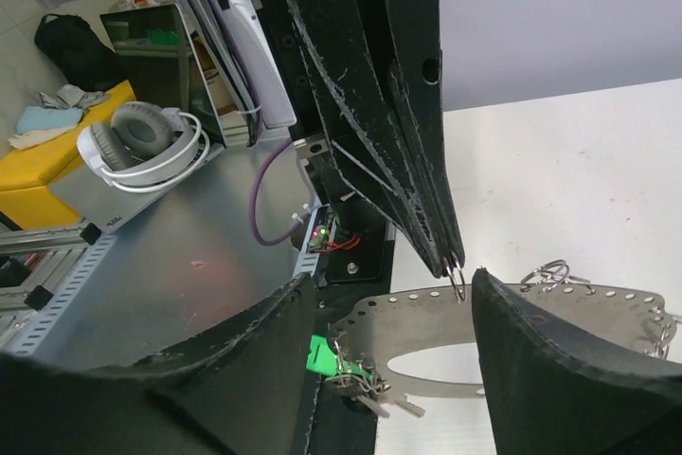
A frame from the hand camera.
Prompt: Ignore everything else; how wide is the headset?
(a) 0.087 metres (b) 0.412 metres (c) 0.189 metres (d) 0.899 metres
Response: (c) 0.189 metres

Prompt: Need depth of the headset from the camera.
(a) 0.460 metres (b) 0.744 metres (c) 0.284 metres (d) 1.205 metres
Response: (b) 0.744 metres

